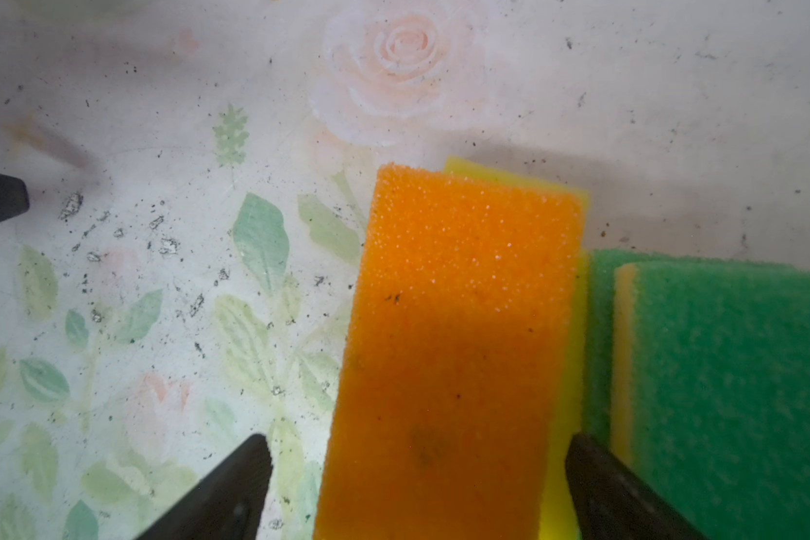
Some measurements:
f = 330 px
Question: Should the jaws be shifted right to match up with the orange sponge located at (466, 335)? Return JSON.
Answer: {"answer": true}

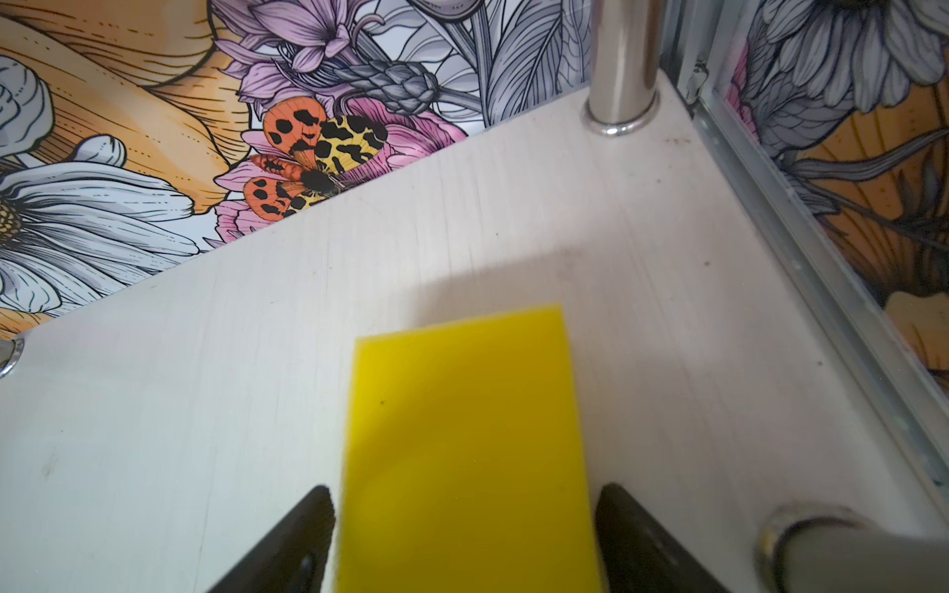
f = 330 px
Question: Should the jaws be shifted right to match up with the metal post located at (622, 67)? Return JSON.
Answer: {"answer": true}

